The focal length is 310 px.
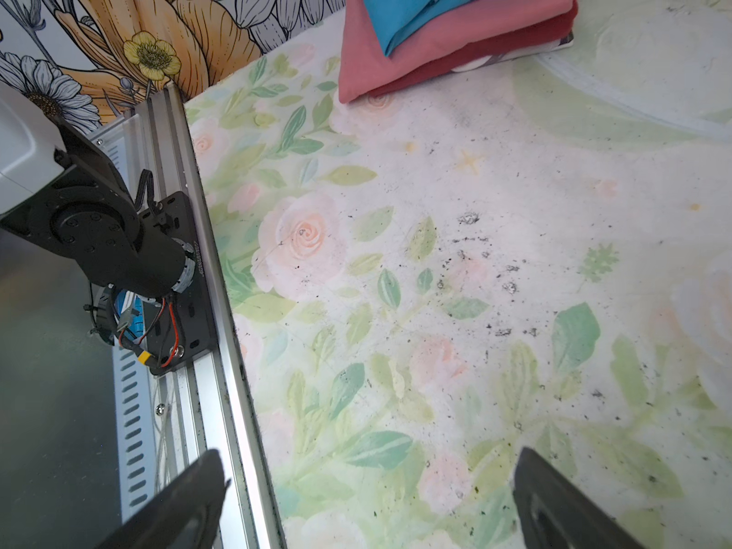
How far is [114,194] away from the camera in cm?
22.1

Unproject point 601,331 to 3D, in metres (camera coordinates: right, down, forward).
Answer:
(0.175, 0.040, 0.225)

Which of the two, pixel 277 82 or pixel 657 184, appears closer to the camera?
pixel 657 184

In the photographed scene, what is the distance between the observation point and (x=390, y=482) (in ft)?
0.728

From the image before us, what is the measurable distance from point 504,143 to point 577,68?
106 millimetres

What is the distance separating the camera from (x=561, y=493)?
6.8 cm

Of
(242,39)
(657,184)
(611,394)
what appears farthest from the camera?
(242,39)

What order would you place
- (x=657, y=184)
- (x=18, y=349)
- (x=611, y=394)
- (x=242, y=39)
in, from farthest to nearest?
1. (x=242, y=39)
2. (x=18, y=349)
3. (x=657, y=184)
4. (x=611, y=394)

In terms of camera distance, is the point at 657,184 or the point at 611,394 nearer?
the point at 611,394

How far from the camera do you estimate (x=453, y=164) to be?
30.9 centimetres

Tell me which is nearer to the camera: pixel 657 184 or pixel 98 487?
pixel 657 184

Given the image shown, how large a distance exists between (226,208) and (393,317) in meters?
0.234

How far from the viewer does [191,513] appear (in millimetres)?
72

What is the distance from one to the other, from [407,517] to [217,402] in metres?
0.187

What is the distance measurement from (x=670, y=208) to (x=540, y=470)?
27.8cm

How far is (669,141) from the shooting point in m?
0.266

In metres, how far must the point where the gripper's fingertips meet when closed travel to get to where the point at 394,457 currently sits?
0.157

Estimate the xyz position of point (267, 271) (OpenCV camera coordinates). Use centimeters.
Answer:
(-10.1, -0.1, 31.7)

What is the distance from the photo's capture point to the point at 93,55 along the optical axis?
0.429 m

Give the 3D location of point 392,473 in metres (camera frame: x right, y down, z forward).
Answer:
(0.020, 0.140, 0.224)

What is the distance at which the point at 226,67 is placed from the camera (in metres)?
0.497

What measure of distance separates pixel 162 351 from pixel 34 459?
16.9cm

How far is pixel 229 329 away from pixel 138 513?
257mm

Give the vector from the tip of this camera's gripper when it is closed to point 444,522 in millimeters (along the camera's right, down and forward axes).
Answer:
(55, 106, 113)

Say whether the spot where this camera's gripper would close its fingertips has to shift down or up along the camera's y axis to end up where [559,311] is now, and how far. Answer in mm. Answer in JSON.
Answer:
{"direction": "up", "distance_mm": 27}

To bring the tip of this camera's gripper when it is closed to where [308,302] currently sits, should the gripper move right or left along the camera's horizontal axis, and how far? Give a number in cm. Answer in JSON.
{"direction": "left", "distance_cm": 5.5}

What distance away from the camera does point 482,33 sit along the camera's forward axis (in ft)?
0.950
